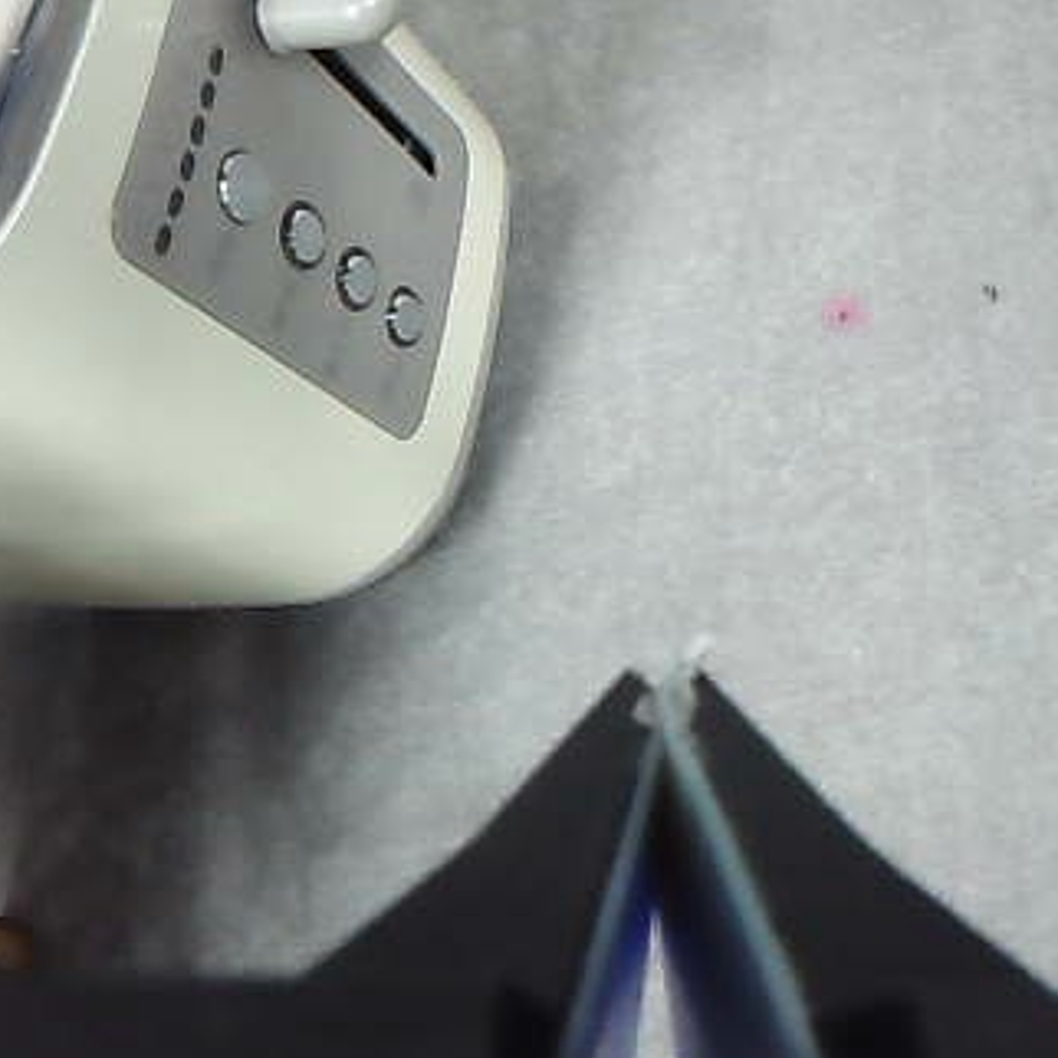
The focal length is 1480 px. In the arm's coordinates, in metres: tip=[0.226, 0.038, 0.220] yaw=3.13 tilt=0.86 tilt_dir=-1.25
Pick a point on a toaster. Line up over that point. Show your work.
Toaster: at (60, 211)
Going straight down, the gripper lands at: (1023, 930)
Offset right in the image ~ -0.124 m
Offset up in the image ~ 0.099 m
Image right, in the arm's axes = (cos(yaw), sin(yaw)) = (cos(3.13), sin(3.13)) = (-1.000, 0.012)
Image up, in the arm's axes = (-sin(yaw), cos(yaw)) = (-0.012, -1.000)
Move = offset right * image right + offset up * image up = -0.124 * (-1.000, 0.012) + 0.099 * (-0.012, -1.000) = (0.123, -0.100) m
Target = tip + move = (0.226, 0.038) + (0.123, -0.100) = (0.349, -0.062) m
Length of the move = sqrt(0.123**2 + (-0.100)**2) = 0.159 m
Lined up before the move (within 0.02 m)? 0.159 >= 0.02, so no
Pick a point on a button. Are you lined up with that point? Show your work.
Button: at (303, 234)
Going straight down, the gripper lands at: (1023, 930)
Offset right in the image ~ -0.118 m
Offset up in the image ~ 0.126 m
Image right, in the arm's axes = (cos(yaw), sin(yaw)) = (cos(3.13), sin(3.13)) = (-1.000, 0.012)
Image up, in the arm's axes = (-sin(yaw), cos(yaw)) = (-0.012, -1.000)
Move = offset right * image right + offset up * image up = -0.118 * (-1.000, 0.012) + 0.126 * (-0.012, -1.000) = (0.116, -0.127) m
Target = tip + move = (0.226, 0.038) + (0.116, -0.127) = (0.342, -0.089) m
Length of the move = sqrt(0.116**2 + (-0.127)**2) = 0.172 m
Lined up (within 0.02 m)? 0.172 >= 0.02, so no
